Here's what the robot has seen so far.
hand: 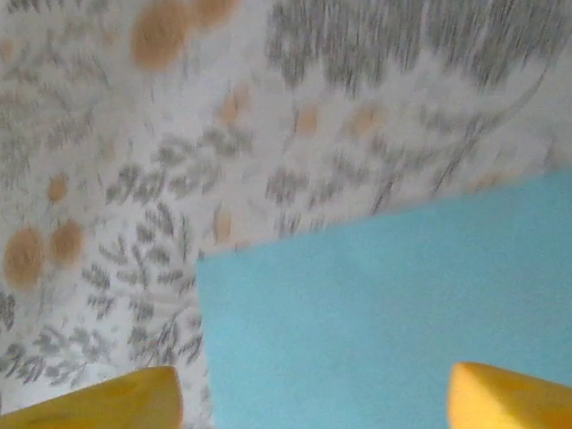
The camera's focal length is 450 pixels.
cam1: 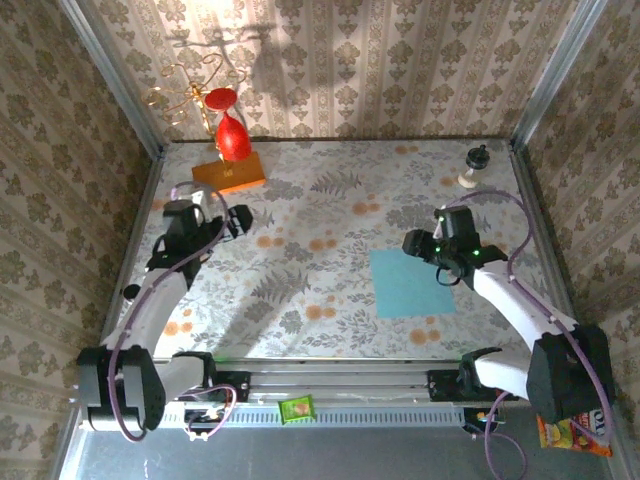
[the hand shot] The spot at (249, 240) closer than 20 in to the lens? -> Yes.
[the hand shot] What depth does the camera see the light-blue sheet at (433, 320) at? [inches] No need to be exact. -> 7 in.
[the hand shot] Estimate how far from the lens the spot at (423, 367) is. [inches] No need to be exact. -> 7 in.
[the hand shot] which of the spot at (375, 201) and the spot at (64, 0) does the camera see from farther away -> The spot at (64, 0).
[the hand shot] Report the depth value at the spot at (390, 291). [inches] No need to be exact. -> 7 in.
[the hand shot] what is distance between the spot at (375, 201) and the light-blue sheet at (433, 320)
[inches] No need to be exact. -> 2 in.
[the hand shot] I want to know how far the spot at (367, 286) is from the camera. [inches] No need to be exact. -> 8 in.
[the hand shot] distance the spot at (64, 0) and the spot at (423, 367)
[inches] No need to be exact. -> 13 in.
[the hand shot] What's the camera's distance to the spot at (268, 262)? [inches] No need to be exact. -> 9 in.
